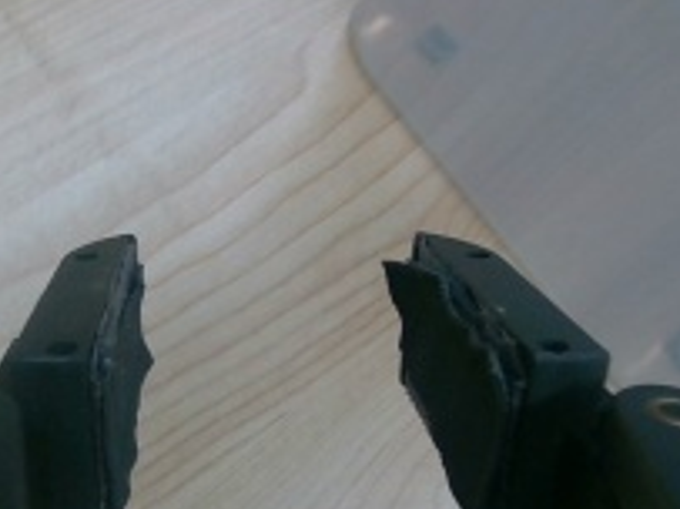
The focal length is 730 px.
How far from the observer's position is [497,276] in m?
0.10

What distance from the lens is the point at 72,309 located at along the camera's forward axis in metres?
0.09

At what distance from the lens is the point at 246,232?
0.654 ft

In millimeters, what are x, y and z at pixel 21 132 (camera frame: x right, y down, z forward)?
(-87, -34, 189)

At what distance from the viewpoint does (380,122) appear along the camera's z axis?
224mm

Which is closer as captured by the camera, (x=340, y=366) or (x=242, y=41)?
(x=340, y=366)

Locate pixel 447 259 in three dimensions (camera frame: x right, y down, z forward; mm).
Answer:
(14, 1, 105)

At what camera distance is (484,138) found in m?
0.21

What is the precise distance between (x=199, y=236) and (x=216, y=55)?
0.06 meters

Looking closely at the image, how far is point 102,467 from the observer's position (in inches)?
3.02

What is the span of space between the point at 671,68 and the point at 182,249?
0.12 metres

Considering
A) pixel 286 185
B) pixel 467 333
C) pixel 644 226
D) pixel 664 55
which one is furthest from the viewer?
pixel 286 185

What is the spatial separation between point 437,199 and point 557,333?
0.449ft

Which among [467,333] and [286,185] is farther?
[286,185]

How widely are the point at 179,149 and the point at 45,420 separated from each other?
0.14m

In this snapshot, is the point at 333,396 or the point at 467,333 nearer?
the point at 467,333

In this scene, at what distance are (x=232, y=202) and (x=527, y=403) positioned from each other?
0.436ft

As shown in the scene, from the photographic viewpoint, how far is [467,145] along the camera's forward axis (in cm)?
21.3

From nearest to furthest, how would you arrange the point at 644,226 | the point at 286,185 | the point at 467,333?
1. the point at 467,333
2. the point at 644,226
3. the point at 286,185

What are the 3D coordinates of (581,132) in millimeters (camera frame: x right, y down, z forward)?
(55, -28, 182)

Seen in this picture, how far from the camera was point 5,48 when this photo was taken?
195mm

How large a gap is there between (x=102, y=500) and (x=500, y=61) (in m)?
0.15

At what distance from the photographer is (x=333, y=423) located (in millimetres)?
189
